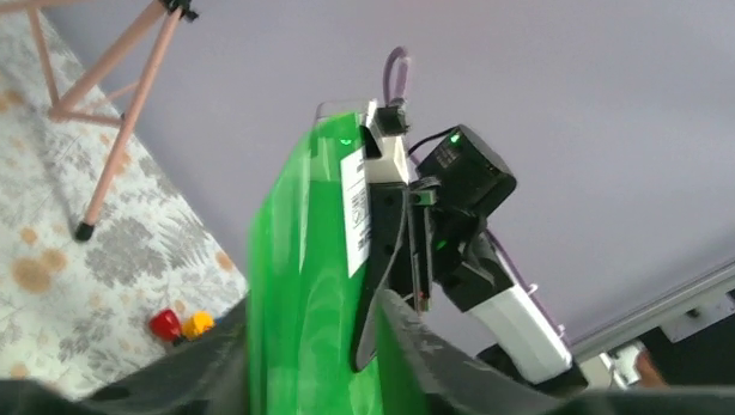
Measured from the camera, pixel x=551, y=132 is 81 centimeters away.
Between pixel x=327, y=97 and pixel x=208, y=160, the distance is 24 centimeters.
Given pixel x=704, y=305 and pixel x=647, y=133, the farther one from the lens is pixel x=704, y=305.
The distance between the lens and pixel x=208, y=160 is 89 centimeters.
Straight-line distance, pixel x=620, y=301 to pixel x=551, y=132: 30 centimeters.
From the lens, pixel x=620, y=301 is about 85 centimeters away.
Measured from the camera, pixel x=693, y=134 is 78 centimeters away.
From the viewpoint of this photo, pixel x=327, y=97 is 84 centimeters away.
